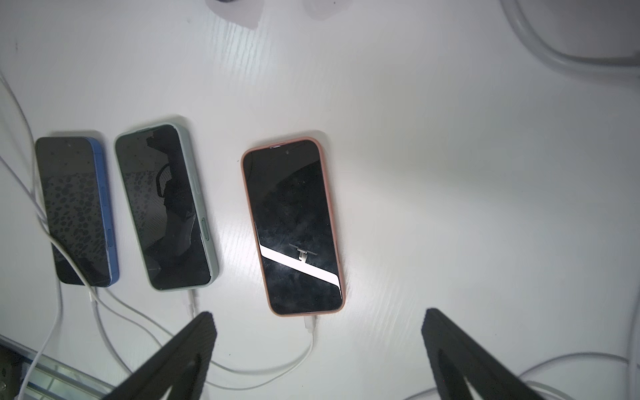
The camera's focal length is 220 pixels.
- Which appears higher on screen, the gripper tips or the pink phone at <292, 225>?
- The pink phone at <292, 225>
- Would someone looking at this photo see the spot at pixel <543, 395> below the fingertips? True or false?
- True
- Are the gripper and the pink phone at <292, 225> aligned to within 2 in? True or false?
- True
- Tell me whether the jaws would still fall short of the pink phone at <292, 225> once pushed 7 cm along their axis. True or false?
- True
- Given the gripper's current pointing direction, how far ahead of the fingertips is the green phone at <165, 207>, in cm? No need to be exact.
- 12 cm
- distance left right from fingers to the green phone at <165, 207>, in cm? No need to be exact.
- Left: 15 cm
